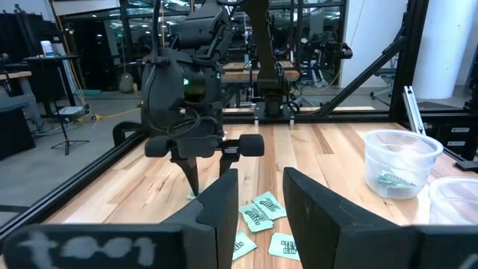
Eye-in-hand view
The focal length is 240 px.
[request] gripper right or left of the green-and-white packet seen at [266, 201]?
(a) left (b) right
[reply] a
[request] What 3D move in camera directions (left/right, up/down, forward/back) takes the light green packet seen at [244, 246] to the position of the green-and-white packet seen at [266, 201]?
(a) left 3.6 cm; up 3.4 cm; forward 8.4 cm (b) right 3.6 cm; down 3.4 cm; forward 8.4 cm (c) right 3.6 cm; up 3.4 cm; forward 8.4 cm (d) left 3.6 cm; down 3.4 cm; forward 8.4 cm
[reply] c
